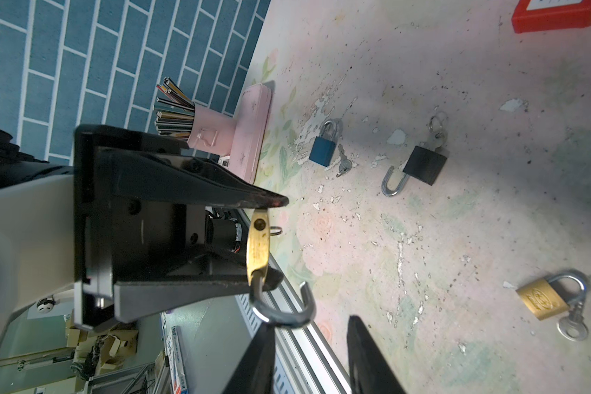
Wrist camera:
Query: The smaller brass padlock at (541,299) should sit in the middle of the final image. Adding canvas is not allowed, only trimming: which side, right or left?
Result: left
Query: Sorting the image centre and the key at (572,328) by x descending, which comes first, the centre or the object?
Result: the object
